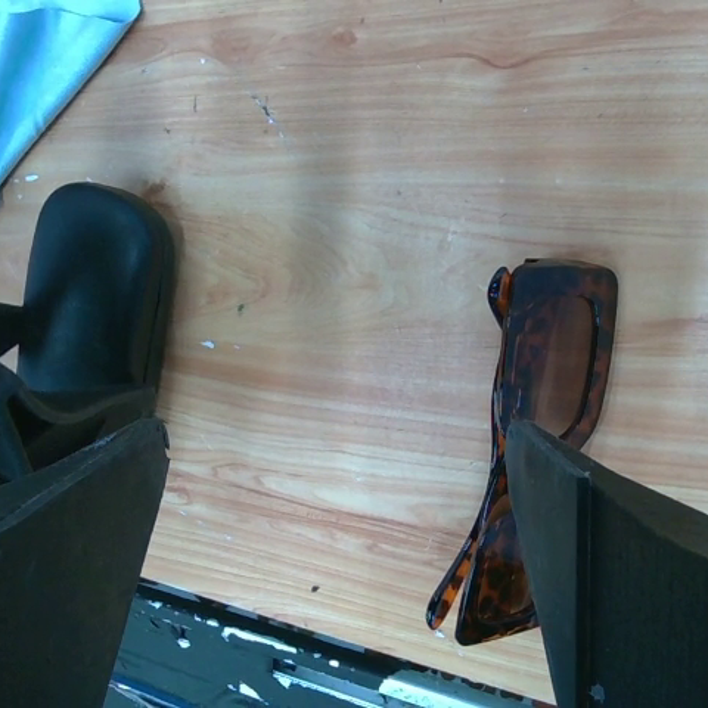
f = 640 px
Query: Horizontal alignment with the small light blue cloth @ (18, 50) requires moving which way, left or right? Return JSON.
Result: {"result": "left"}
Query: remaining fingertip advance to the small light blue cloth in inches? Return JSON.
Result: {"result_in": 8.1}
